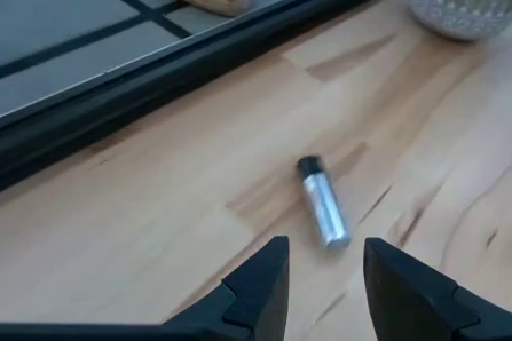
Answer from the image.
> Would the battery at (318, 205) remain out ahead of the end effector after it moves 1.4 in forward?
Yes
